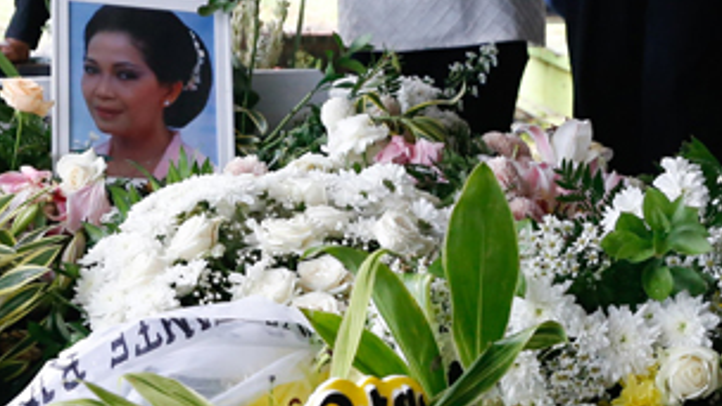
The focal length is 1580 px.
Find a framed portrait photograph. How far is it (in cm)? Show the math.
Position in the image: (141, 79)
Edges: (55, 1), (229, 160)
Size in pixels = √((229 − 55)² + (160 − 1)²) = 236 px
True size ≈ 47.7 cm
Depth = focal length × true size ÷ size in pixels = 1580 × 47.7 ÷ 236 = 319.3 cm
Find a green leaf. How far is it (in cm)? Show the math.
Position in the image: (480, 264)
Edges: (473, 362), (483, 169)
Size in pixels = √((483 − 473)² + (362 − 169)²) = 193 px
True size ≈ 26.9 cm
Depth = focal length × true size ÷ size in pixels = 1580 × 26.9 ÷ 193 = 220.2 cm
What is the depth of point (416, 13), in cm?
410.4
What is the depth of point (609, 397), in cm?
231.0
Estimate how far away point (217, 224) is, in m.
2.564
